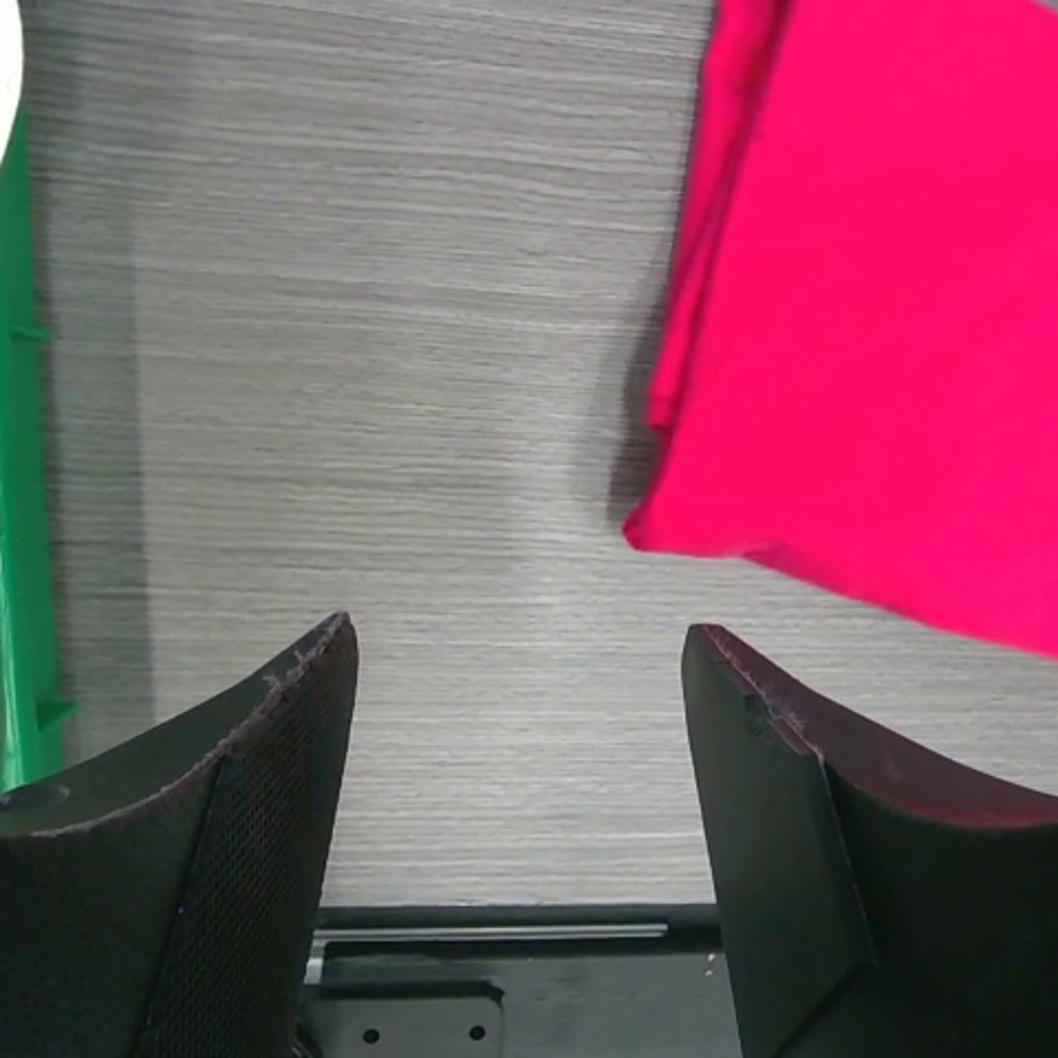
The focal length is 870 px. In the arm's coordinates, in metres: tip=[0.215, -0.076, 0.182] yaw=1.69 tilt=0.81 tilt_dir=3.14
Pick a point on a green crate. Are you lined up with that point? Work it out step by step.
Green crate: pixel (5, 439)
Going straight down, the gripper lands at: (470, 550)
Offset right in the image ≈ -0.133 m
Offset up in the image ≈ 0.037 m
Image right, in the arm's axes = (cos(yaw), sin(yaw)) = (cos(1.69), sin(1.69)) = (-0.119, 0.993)
Image up, in the arm's axes = (-sin(yaw), cos(yaw)) = (-0.993, -0.119)
Move = offset right × image right + offset up × image up = -0.133 × (-0.119, 0.993) + 0.037 × (-0.993, -0.119) = (-0.021, -0.136) m
Goal = tip + move = (0.215, -0.076) + (-0.021, -0.136) = (0.194, -0.212) m
Distance to move = √((-0.021)² + (-0.136)²) = 0.138 m
Lined up (within 0.02 m)? 0.138 ≥ 0.02, so no
